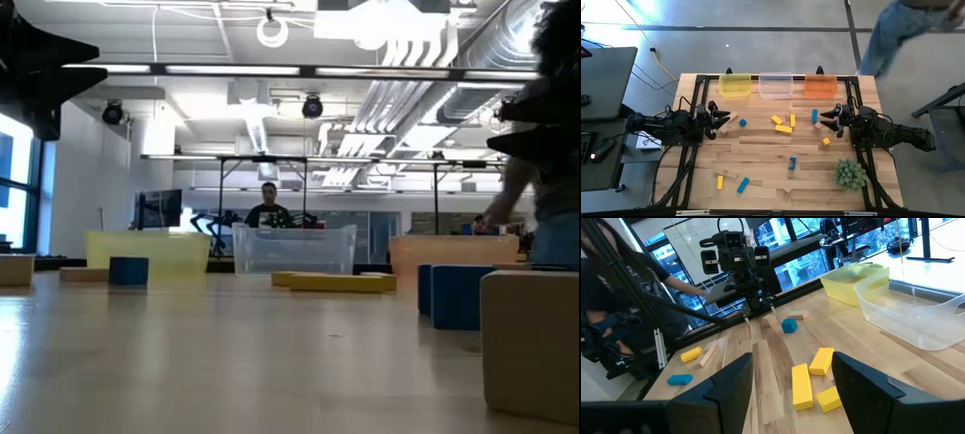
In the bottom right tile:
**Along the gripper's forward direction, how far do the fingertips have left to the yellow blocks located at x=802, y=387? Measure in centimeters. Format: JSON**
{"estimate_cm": 16.3}

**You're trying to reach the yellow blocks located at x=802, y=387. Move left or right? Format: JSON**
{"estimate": "right"}

